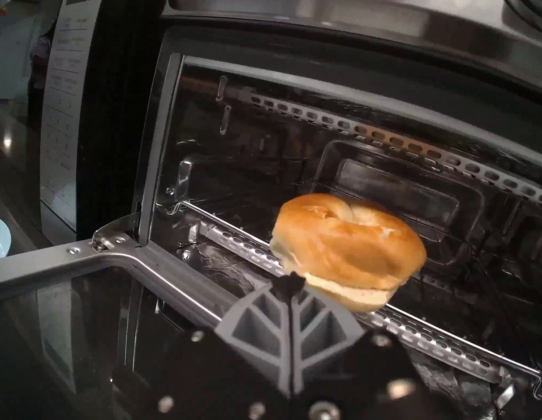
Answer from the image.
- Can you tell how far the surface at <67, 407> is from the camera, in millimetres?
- Around 93 millimetres
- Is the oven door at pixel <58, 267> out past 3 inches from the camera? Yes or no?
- Yes
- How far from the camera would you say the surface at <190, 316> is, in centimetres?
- Around 17.2 centimetres
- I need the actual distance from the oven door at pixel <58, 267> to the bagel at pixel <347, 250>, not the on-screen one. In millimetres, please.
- Around 189 millimetres
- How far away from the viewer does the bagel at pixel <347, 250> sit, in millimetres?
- Around 124 millimetres
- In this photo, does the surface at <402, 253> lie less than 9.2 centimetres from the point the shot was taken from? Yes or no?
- No
